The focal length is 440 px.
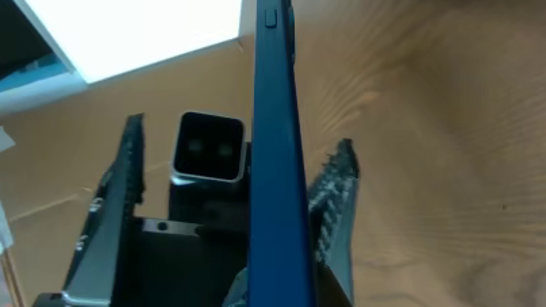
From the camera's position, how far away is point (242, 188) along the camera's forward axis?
0.255 metres

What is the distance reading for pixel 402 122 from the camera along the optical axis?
1.408 feet

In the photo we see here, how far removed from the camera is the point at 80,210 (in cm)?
84.4

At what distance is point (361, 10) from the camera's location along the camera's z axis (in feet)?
1.415

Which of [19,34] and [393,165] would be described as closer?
[393,165]

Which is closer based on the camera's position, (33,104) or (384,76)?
(384,76)

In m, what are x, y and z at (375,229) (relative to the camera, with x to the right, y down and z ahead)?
(0.137, 0.102, 0.594)

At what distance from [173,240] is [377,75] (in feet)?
0.991

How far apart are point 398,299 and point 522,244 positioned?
0.304 meters

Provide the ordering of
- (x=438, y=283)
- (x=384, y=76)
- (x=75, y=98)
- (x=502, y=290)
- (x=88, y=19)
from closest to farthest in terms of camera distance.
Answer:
(x=502, y=290) → (x=384, y=76) → (x=438, y=283) → (x=88, y=19) → (x=75, y=98)

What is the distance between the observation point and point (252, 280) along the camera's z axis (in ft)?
0.235

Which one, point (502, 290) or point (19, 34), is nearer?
point (502, 290)

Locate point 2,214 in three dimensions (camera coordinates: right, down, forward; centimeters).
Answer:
(-50.5, 11.3, 81.3)

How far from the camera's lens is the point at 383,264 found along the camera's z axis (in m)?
0.603

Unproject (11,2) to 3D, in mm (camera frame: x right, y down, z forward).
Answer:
(-410, -238, 676)

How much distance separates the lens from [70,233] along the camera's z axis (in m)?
0.833

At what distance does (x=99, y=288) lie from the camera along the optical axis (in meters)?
0.166

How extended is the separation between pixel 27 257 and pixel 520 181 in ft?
2.679

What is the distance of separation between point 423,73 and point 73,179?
71.1 cm

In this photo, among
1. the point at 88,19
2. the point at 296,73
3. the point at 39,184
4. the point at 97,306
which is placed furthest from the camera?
the point at 39,184

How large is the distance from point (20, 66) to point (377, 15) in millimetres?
744

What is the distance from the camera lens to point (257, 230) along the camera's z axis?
0.257 feet

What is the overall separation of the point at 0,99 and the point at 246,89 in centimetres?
49.5
